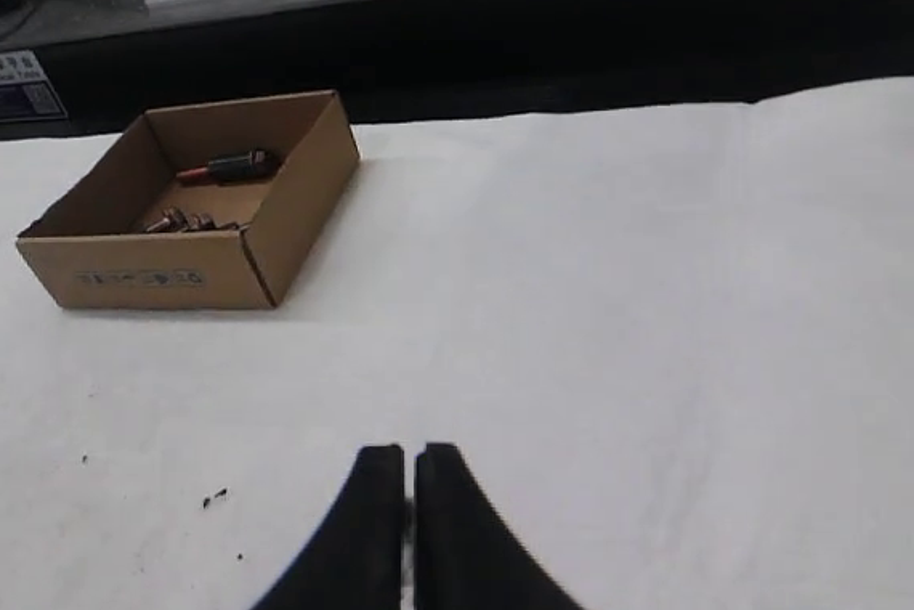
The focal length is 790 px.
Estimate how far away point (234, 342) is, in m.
0.412
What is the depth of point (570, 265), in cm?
39.4
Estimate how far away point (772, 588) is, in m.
0.253
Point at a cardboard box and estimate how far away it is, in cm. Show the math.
Pixel: (85, 249)
Edge pixels: (28, 228), (340, 195)
Apparent size = √((340 − 28)² + (228 − 195)²) = 314 px
Actual size ≈ 18.1 cm
Depth = focal length × actual size ÷ apparent size = 790 × 18.1 ÷ 314 = 45.5 cm
